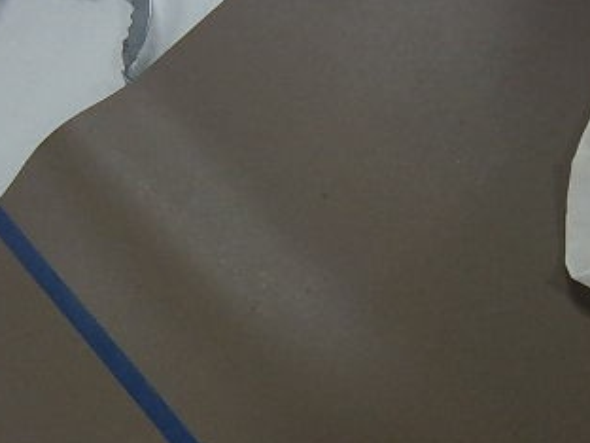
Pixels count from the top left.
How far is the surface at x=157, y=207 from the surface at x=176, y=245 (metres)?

0.022 metres.

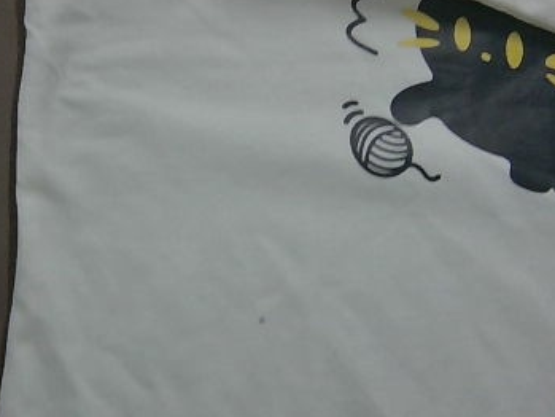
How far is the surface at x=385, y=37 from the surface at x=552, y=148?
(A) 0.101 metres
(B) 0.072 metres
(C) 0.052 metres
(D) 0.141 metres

A

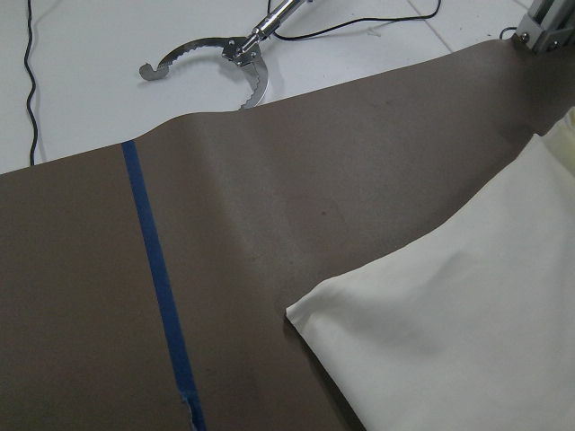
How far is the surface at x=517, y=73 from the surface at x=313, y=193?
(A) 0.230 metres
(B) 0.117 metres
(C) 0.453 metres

A

